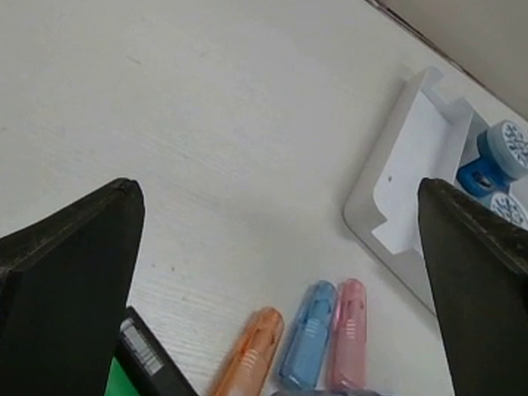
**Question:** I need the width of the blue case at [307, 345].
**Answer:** 2.7 cm

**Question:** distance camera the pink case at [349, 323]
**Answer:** 42.2 cm

